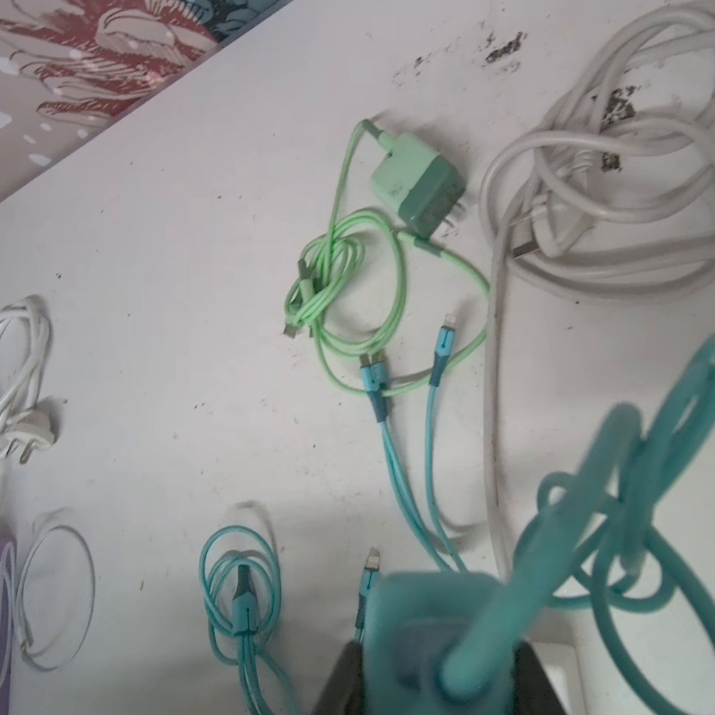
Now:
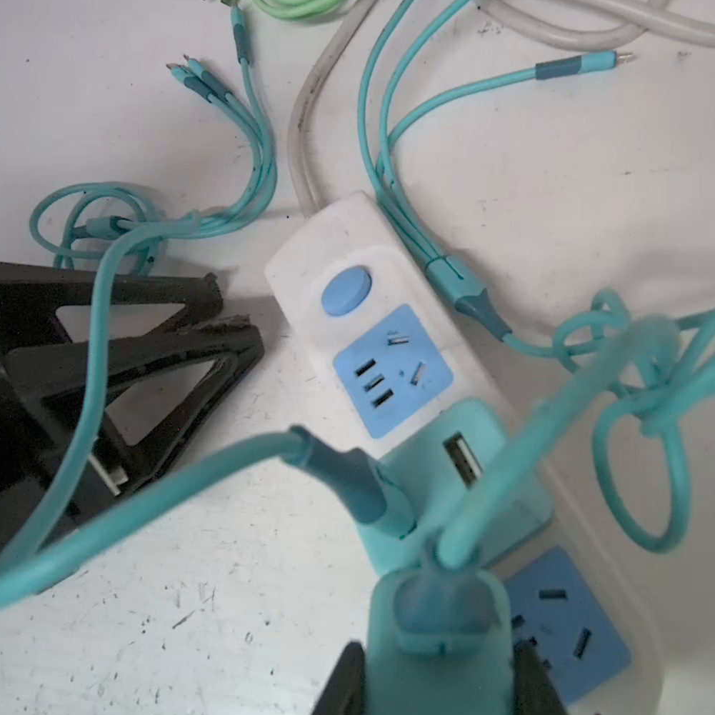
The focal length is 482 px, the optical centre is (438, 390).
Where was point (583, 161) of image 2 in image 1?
[537, 324]
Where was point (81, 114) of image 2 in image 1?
[176, 352]
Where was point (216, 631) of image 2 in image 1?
out of view
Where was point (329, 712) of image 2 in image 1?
on the gripper
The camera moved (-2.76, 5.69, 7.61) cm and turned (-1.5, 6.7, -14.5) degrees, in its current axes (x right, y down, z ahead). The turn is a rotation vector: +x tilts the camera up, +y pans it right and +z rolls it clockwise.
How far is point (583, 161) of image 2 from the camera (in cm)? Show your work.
Match in image 1: (537, 324)
Lens distortion: small, but non-square pixels can throw off triangulation
Depth: about 19.5 cm
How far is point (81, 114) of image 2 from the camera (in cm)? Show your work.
Match in image 1: (176, 352)
Lens distortion: small, but non-square pixels can throw off triangulation
Depth: about 28.5 cm
